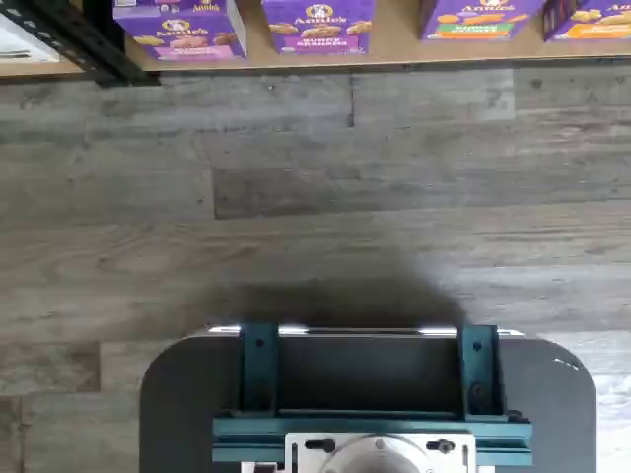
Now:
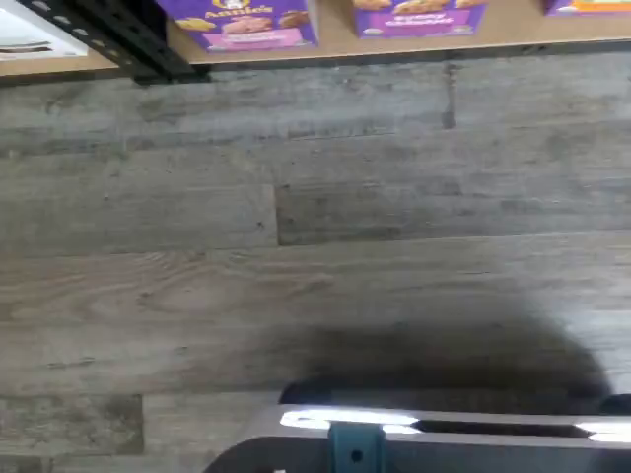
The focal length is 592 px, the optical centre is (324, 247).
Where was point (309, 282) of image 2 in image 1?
[239, 248]
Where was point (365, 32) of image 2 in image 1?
[282, 49]
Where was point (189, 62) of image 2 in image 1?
[143, 69]
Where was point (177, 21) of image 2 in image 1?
[134, 37]
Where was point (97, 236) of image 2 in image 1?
[62, 210]
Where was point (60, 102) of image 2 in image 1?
[34, 100]
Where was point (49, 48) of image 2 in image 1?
[28, 55]
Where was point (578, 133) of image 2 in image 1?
[448, 133]
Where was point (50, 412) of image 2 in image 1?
[20, 358]
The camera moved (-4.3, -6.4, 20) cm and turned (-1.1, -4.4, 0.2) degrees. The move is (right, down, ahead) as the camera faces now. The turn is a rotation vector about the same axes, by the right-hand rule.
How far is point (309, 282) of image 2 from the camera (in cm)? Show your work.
Same point in image 1: (239, 248)
Lens distortion: small
Corrected for the turn = (239, 248) rotated by (1.1, 4.4, -0.2) degrees = (285, 237)
Disparity in y = 237 - 282 = -45 px
Pixels from centre = 237 - 247 = -10 px
Depth = (focal length * move down - pixels from centre * move ahead) / disparity = (592 * (-6.4) - (-10) * 20) / (-45) = (-3788.8 - (-200)) / (-45) = -3588.8 / (-45) = 79.8 cm
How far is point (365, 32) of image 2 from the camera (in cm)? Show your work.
Same point in image 1: (282, 49)
Lens distortion: small
Corrected for the turn = (282, 49) rotated by (1.1, 4.4, -0.2) degrees = (327, 37)
Disparity in x = 327 - 365 = -38 px
Pixels from centre = 327 - 324 = 3 px
Depth = (focal length * move right - pixels from centre * move ahead) / disparity = (592 * (-4.3) - 3 * 20) / (-38) = (-2545.6 - 60) / (-38) = -2605.6 / (-38) = 68.6 cm
